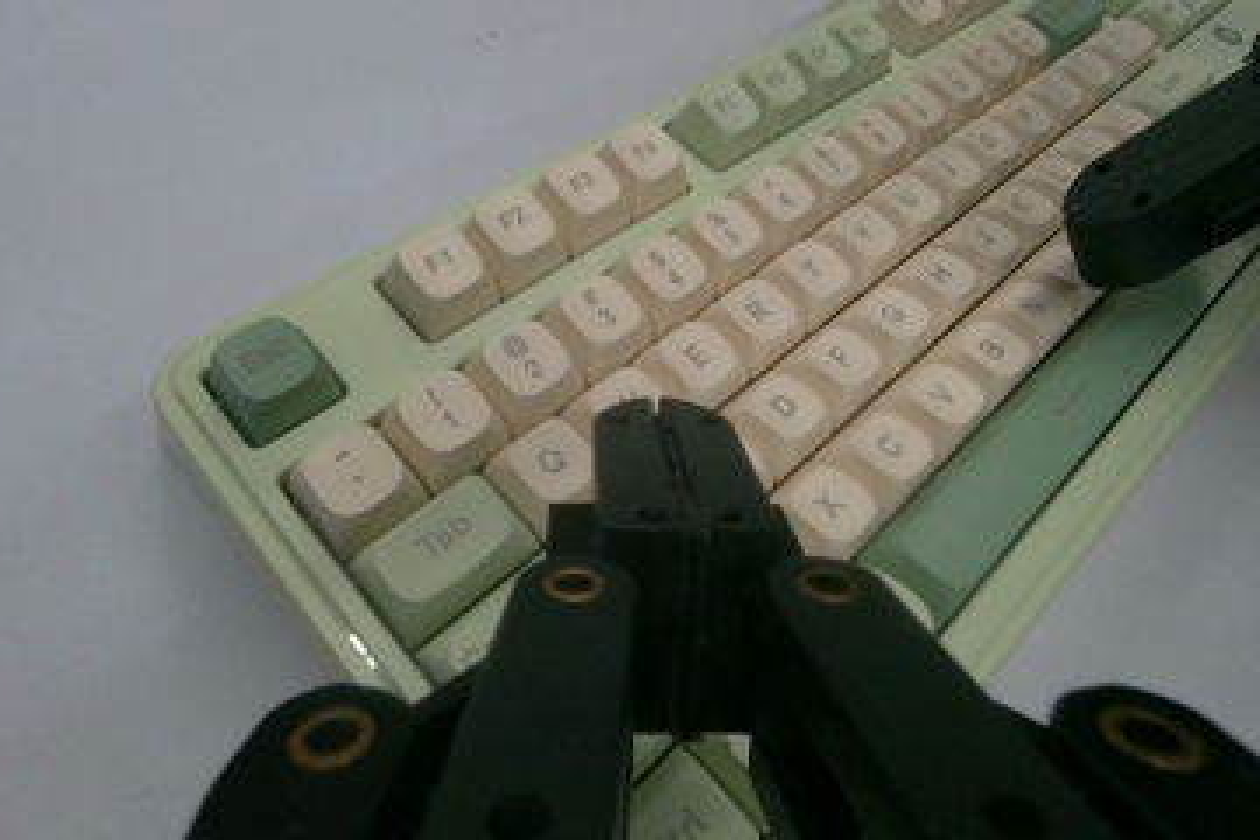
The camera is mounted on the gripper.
Estimate the key at pixel (355, 488)'s real width, not how big it looks in the image. No need to be exact. Write numbers in words.
Answer: two centimetres
